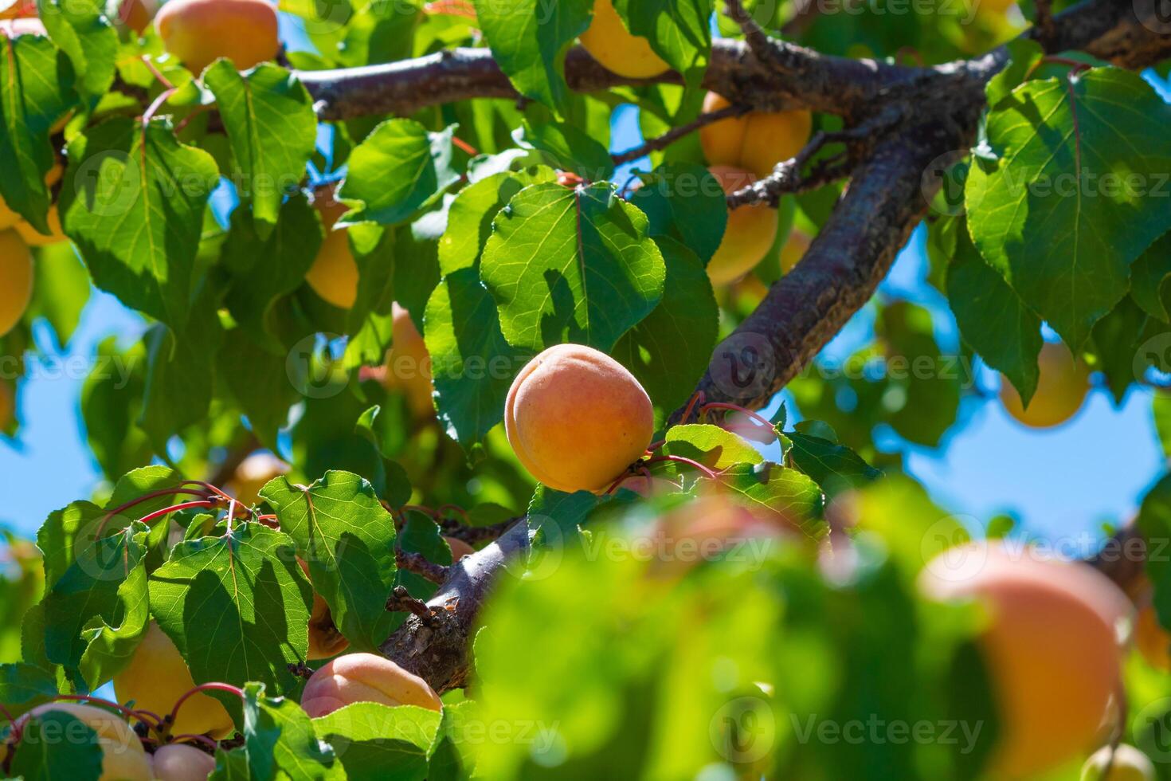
grip width for the apricot @ <577, 418> (m)	0.041
grip width for the green leaf @ <139, 212> (m)	0.054
grip width for the thin twig @ <679, 132> (m)	0.004
the green leaf @ <139, 212> real-world length (m)	0.077
depth at the green leaf @ <139, 212> (m)	0.656
